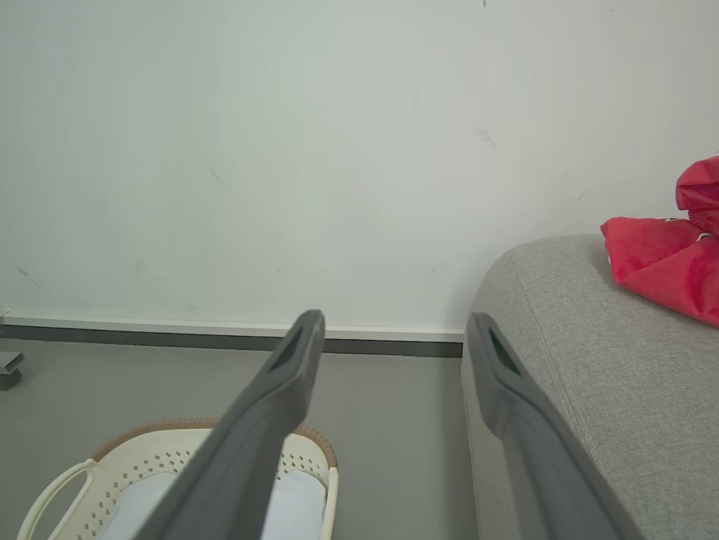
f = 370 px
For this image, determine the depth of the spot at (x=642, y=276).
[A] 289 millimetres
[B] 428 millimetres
A
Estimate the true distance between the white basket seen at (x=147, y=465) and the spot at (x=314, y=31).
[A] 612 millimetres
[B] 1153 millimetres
A
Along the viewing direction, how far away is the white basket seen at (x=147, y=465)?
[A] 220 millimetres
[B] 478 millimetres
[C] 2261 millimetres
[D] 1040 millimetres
B
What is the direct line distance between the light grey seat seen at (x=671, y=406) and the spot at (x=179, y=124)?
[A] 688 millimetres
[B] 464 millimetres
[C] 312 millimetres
A
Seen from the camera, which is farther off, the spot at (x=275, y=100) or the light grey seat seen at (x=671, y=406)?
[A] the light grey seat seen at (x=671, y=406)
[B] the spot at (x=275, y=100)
B
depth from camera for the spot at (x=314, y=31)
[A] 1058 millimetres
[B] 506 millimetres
B
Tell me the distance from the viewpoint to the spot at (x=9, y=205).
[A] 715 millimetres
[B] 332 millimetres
A
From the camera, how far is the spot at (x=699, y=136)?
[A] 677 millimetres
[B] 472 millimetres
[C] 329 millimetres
B
